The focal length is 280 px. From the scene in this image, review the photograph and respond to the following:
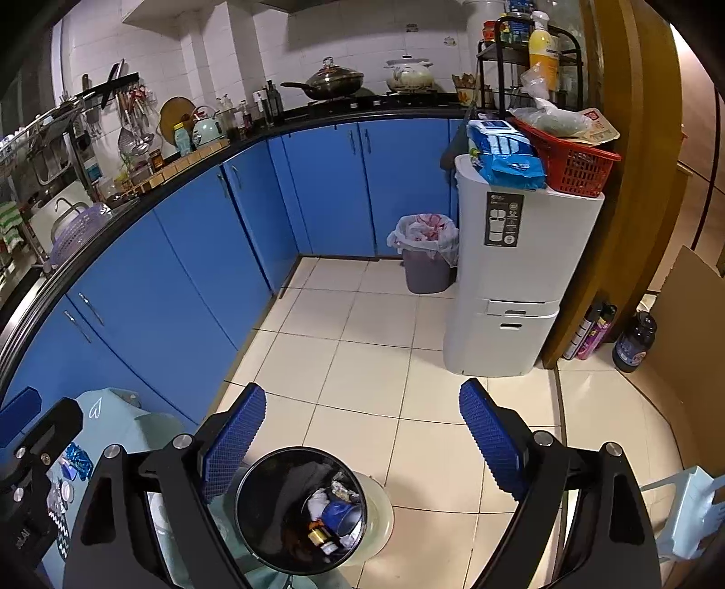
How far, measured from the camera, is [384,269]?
1.403 m

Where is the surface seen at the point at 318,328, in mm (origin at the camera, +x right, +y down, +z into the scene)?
(-188, 89, 1181)

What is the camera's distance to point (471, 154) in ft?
1.667

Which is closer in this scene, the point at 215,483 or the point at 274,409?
the point at 215,483

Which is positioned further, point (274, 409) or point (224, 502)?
point (274, 409)

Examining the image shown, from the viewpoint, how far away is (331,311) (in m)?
1.240

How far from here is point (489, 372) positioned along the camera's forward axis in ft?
2.905

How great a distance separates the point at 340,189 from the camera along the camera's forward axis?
1.198 meters

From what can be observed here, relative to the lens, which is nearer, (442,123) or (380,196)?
(442,123)

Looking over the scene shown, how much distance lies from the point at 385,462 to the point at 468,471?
25.4 centimetres

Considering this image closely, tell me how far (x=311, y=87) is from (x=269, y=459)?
1.361 metres

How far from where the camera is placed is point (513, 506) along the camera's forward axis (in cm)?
56.6

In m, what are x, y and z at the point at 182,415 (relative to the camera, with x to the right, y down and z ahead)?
(-0.618, 0.369, 0.760)

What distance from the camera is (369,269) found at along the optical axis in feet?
4.655

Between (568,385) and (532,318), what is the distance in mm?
361

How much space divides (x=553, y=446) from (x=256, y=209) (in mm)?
1241

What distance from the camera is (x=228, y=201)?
3.041 feet
